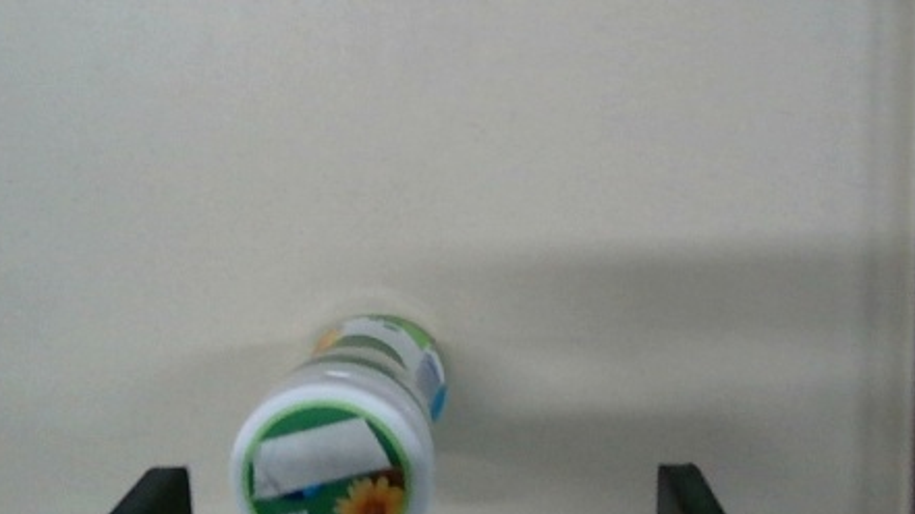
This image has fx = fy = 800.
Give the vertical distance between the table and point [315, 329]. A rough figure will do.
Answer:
0 cm
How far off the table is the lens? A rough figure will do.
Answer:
29 cm
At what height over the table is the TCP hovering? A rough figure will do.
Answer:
14 cm
